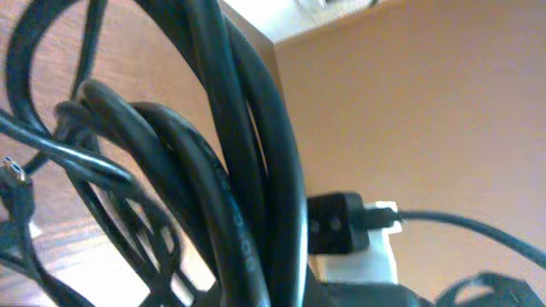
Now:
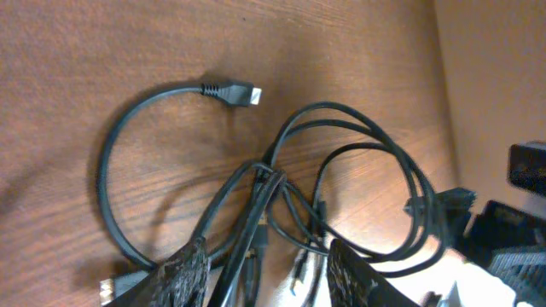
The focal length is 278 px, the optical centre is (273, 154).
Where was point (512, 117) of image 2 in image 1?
[343, 174]
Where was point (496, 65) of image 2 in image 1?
[328, 130]
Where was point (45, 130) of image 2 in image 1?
out of view
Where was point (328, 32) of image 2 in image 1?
[126, 90]
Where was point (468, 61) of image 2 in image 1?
[308, 126]
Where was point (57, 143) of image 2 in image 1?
out of view
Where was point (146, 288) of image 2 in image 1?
on the gripper
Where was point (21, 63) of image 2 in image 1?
out of view
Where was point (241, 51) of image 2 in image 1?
out of view
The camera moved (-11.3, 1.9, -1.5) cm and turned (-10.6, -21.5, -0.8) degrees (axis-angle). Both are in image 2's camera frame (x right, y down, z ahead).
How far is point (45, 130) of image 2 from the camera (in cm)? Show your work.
In image 1: out of view, so can't triangulate
Depth by eye ≈ 14.9 cm
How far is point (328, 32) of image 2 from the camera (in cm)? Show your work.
In image 1: (126, 90)
Lens distortion: small
Corrected for the turn = (126, 90) rotated by (10.6, 21.5, 0.8) degrees = (239, 42)
Shift in x = 239 − 328 = -89 px
Pixels from centre = 239 − 273 = -34 px
Depth = (focal length × move right − pixels from centre × move ahead) / shift = (278 × (-11.3) − (-34) × (-1.5)) / (-89) = (-3141.4 − 51) / (-89) = -3192.4 / (-89) = 35.9 cm
